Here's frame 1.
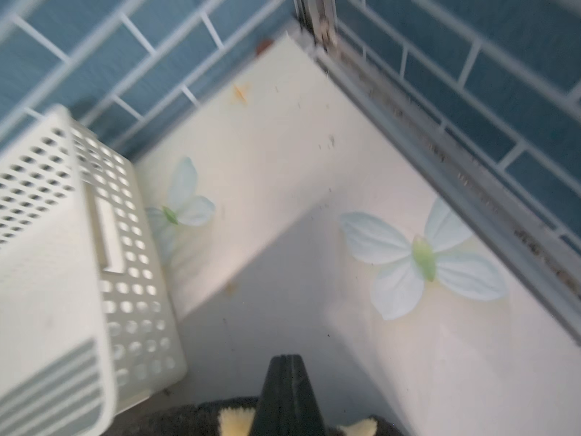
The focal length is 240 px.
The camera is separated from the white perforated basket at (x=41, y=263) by 28.7 cm.
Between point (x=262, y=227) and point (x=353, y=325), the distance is 10.8 cm.
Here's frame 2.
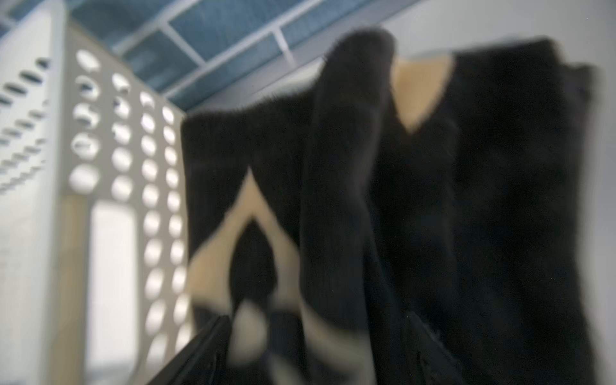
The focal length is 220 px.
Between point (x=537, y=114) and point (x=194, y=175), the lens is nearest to point (x=537, y=114).
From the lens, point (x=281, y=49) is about 17.6 cm away.
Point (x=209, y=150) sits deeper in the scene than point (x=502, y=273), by 6.0 cm.
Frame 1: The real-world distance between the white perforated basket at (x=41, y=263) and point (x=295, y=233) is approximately 32.4 cm.
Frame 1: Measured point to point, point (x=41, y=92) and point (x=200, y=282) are 22.5 cm apart.
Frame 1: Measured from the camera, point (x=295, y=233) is 21.9 cm away.
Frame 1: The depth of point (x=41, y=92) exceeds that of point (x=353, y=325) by 3.3 cm.
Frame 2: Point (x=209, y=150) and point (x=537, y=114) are 19.1 cm apart.
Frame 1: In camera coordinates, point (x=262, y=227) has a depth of 22.9 cm.
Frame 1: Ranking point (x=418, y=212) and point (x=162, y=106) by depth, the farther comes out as point (x=162, y=106).
